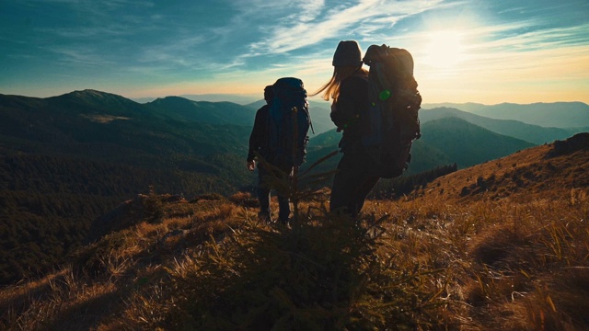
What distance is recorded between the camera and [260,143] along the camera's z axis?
5969 mm

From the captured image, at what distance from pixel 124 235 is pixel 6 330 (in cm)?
390

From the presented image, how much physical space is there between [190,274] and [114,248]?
15.2ft

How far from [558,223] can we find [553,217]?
0.61 m

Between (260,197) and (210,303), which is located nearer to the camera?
(210,303)

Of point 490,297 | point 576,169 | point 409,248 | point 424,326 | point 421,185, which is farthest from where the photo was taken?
point 421,185

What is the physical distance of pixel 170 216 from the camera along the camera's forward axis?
12641 millimetres

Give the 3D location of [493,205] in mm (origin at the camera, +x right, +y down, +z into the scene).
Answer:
(4817, 968, 7098)

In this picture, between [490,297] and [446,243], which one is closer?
[490,297]

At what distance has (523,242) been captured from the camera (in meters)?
2.65

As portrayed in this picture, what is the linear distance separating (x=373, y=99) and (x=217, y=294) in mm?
2429

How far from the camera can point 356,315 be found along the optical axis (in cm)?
143

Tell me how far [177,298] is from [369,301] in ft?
4.04

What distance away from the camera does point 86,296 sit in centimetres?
346

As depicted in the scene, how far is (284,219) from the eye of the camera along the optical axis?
220 inches

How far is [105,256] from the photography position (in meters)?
5.05

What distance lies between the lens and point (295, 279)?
150cm

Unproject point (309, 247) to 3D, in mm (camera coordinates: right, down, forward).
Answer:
(86, 467, 1663)

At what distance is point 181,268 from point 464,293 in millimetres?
2278

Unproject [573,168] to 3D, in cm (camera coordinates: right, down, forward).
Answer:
(3389, 39, 3562)

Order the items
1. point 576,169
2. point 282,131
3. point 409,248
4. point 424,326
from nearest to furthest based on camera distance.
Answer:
point 424,326, point 409,248, point 282,131, point 576,169

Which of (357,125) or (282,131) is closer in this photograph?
(357,125)

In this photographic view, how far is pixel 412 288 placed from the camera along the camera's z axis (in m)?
1.67
